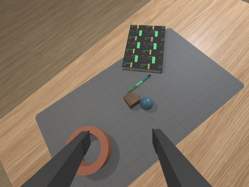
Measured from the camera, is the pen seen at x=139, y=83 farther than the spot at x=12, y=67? No.
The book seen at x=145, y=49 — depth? The camera is 45.2 cm from the book seen at x=145, y=49.
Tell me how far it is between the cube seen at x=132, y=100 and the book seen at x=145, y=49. That's roughly 20.0 cm.
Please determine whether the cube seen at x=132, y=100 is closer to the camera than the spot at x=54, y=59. Yes.
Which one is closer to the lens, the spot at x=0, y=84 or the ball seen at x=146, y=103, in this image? I'd say the ball seen at x=146, y=103.
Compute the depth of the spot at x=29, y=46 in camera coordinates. Roughly 183.2 cm from the viewpoint.
